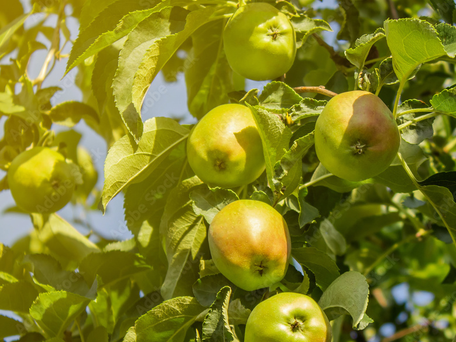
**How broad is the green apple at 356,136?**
I'd say 6.1cm.

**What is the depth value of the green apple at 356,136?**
It's roughly 56.1cm from the lens.

